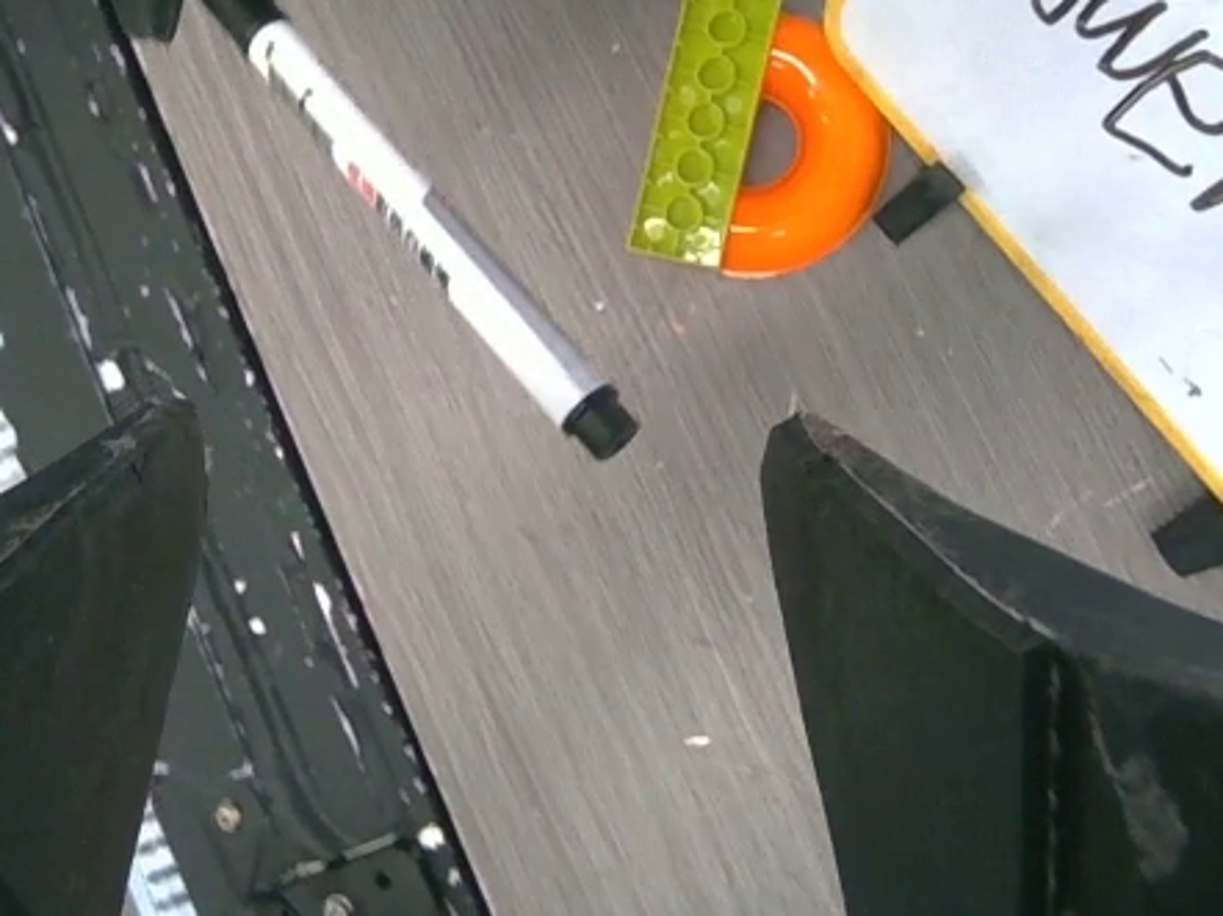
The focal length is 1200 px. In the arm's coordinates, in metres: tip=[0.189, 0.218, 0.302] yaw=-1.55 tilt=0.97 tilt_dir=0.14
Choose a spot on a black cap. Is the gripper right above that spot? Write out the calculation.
Black cap: at (604, 427)
Spot straight below the gripper: (631, 410)
Gap right in the image ≈ 0.013 m (measured parallel to the ground, though from here the point appears left of the landing spot)
Gap up in the image ≈ 0.001 m
Image right, in the arm's axes = (cos(yaw), sin(yaw)) = (cos(-1.55), sin(-1.55)) = (0.021, -1.000)
Image up, in the arm's axes = (-sin(yaw), cos(yaw)) = (1.000, 0.021)
Move = gap right * image right + gap up * image up = 0.013 * (0.021, -1.000) + 0.001 * (1.000, 0.021) = (0.001, -0.013) m
Target = tip + move = (0.189, 0.218) + (0.001, -0.013) = (0.190, 0.205) m
Length of the move = sqrt(0.001^2 + (-0.013)^2) = 0.013 m
Lined up (within 0.02 m)? 0.013 < 0.02, so yes
